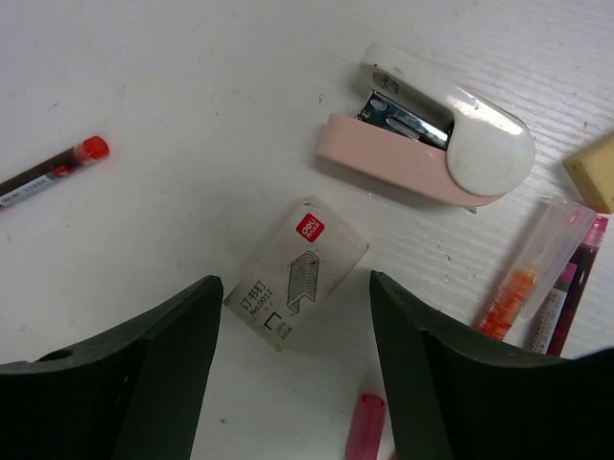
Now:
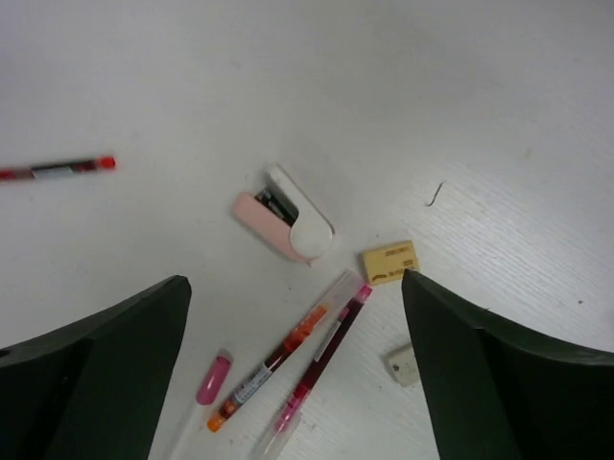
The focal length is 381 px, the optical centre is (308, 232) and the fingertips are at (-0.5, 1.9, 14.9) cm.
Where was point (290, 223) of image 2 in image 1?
[438, 142]
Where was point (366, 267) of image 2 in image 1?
[594, 183]
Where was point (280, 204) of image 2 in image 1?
[409, 115]
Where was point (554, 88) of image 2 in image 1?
out of view
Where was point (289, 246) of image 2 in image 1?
[450, 185]
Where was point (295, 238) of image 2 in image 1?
[459, 166]
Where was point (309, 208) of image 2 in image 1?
[473, 102]
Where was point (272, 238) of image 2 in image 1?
[412, 179]
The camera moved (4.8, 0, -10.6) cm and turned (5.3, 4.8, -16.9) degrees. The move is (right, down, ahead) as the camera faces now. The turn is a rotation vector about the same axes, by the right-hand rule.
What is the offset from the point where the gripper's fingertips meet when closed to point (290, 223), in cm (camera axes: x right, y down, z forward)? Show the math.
Same point in image 1: (438, 142)
Lens distortion: small
Corrected for the turn = (438, 142) rotated by (-5.3, -4.8, 16.9) degrees = (417, 215)
Shift in x = 417 - 290 = 127 px
Pixels from centre = 417 - 308 = 109 px
Depth = (focal length * move right - pixels from centre * move ahead) / shift = (381 * 4.8 - 109 * (-10.6)) / 127 = (1828.8 - (-1155.4)) / 127 = 2984.2 / 127 = 23.5 cm
Right of the camera = (x - centre x) * depth / focal length = (290 - 308) * 23.5 / 381 = -1.1 cm
Down from the camera = (y - centre y) * depth / focal length = (223 - 232) * 23.5 / 381 = -0.6 cm
From the fingertips = (right, down, depth) - fingertips = (-1.1, -0.6, 23.5) - (-0.5, 1.9, 14.9) = (-0.6, -2.5, 8.6) cm
Is that point where the fingertips would close? no
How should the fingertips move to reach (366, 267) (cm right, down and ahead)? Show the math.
Same point in image 1: (594, 183)
Lens distortion: small
Corrected for the turn = (594, 183) rotated by (-5.3, -4.8, 16.9) degrees = (545, 296)
Shift in x = 545 - 366 = 179 px
Pixels from centre = 545 - 308 = 237 px
Depth = (focal length * move right - pixels from centre * move ahead) / shift = (381 * 4.8 - 237 * (-10.6)) / 179 = (1828.8 - (-2512.2)) / 179 = 4341 / 179 = 24.3 cm
Right of the camera = (x - centre x) * depth / focal length = (366 - 308) * 24.3 / 381 = 3.7 cm
Down from the camera = (y - centre y) * depth / focal length = (267 - 232) * 24.3 / 381 = 2.2 cm
From the fingertips = (right, down, depth) - fingertips = (3.7, 2.2, 24.3) - (-0.5, 1.9, 14.9) = (4.2, 0.3, 9.4) cm
Is that point where the fingertips would close? no
